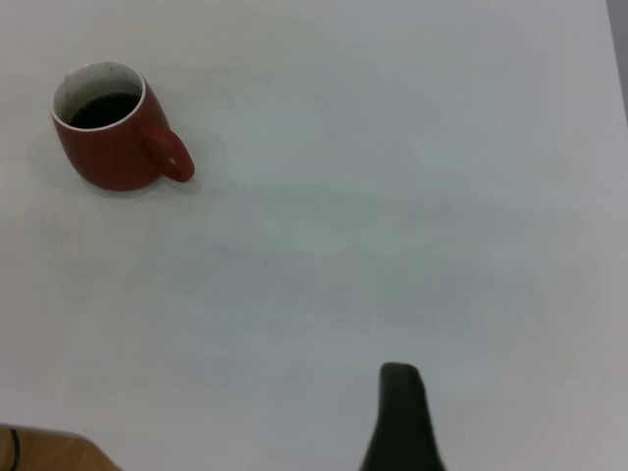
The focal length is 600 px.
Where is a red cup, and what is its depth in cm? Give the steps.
Pixel: (121, 156)
Edge pixels: (71, 160), (160, 108)
Span in the image = sqrt((160 - 71)^2 + (160 - 108)^2) = 103 px
Physical span ≈ 9.4 cm
Depth = focal length * physical span / span in the image = 600 * 9.4 / 103 = 54.8 cm
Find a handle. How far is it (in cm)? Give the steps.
Pixel: (164, 144)
Edge pixels: (151, 125), (187, 180)
Span in the image = sqrt((187 - 151)^2 + (180 - 125)^2) = 66 px
Physical span ≈ 6.2 cm
Depth = focal length * physical span / span in the image = 600 * 6.2 / 66 = 56.4 cm
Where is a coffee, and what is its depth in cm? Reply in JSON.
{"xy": [105, 110], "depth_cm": 56.0}
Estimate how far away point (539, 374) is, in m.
0.499
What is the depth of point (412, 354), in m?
0.505
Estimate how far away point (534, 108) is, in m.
0.637
